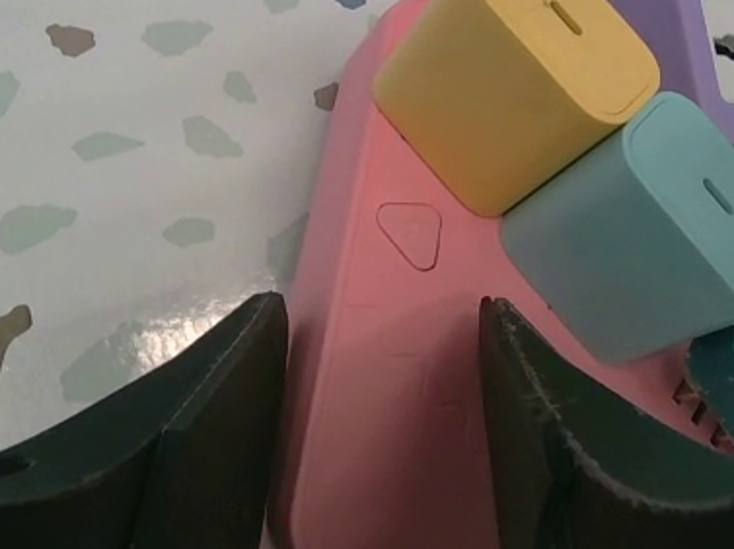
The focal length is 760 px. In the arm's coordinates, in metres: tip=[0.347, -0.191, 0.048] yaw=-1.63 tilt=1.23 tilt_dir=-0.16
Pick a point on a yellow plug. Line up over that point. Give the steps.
Yellow plug: at (520, 69)
Spot straight below the gripper: (381, 312)
Error right in the picture: about 0.015 m
Error up in the picture: about 0.038 m
Picture right, in the arm's axes = (cos(yaw), sin(yaw)) = (cos(-1.63), sin(-1.63)) = (-0.059, -0.998)
Picture up, in the arm's axes = (-sin(yaw), cos(yaw)) = (0.998, -0.059)
Move = error right * picture right + error up * picture up = 0.015 * (-0.059, -0.998) + 0.038 * (0.998, -0.059) = (0.037, -0.017) m
Target = tip + move = (0.347, -0.191) + (0.037, -0.017) = (0.384, -0.208) m
Length of the move = sqrt(0.037^2 + (-0.017)^2) = 0.041 m
Already lined up (within 0.02 m)? 0.041 >= 0.02, so no
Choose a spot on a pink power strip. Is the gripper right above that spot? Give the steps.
Pink power strip: at (382, 522)
Spot straight below the gripper: (381, 312)
Error right in the picture: about -0.002 m
Error up in the picture: about -0.037 m
Picture right, in the arm's axes = (cos(yaw), sin(yaw)) = (cos(-1.63), sin(-1.63)) = (-0.059, -0.998)
Picture up, in the arm's axes = (-sin(yaw), cos(yaw)) = (0.998, -0.059)
Move = error right * picture right + error up * picture up = -0.002 * (-0.059, -0.998) + (-0.037) * (0.998, -0.059) = (-0.037, 0.004) m
Target = tip + move = (0.347, -0.191) + (-0.037, 0.004) = (0.310, -0.187) m
Length of the move = sqrt((-0.037)^2 + 0.004^2) = 0.037 m
Lined up (within 0.02 m)? 0.037 >= 0.02, so no
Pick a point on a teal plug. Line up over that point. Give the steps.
Teal plug: at (655, 244)
Spot straight below the gripper: (381, 312)
Error right in the picture: about 0.041 m
Error up in the picture: about 0.008 m
Picture right, in the arm's axes = (cos(yaw), sin(yaw)) = (cos(-1.63), sin(-1.63)) = (-0.059, -0.998)
Picture up, in the arm's axes = (-sin(yaw), cos(yaw)) = (0.998, -0.059)
Move = error right * picture right + error up * picture up = 0.041 * (-0.059, -0.998) + 0.008 * (0.998, -0.059) = (0.006, -0.041) m
Target = tip + move = (0.347, -0.191) + (0.006, -0.041) = (0.353, -0.232) m
Length of the move = sqrt(0.006^2 + (-0.041)^2) = 0.041 m
Already lined up (within 0.02 m)? 0.041 >= 0.02, so no
